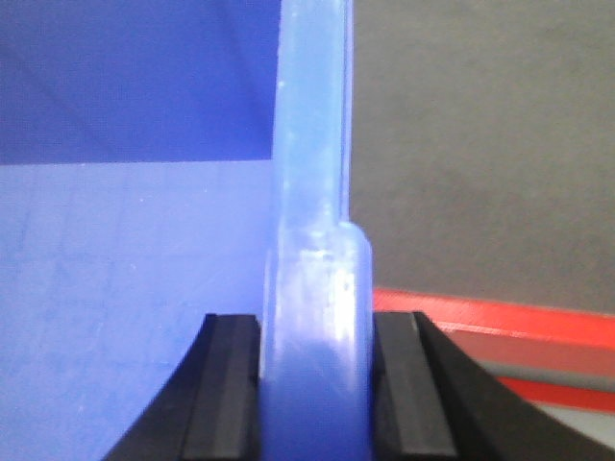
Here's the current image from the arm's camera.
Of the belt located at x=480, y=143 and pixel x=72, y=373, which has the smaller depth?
Pixel x=72, y=373.

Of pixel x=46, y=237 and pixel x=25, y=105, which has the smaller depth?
Pixel x=25, y=105.

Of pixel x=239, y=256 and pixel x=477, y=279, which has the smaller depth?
Pixel x=239, y=256.

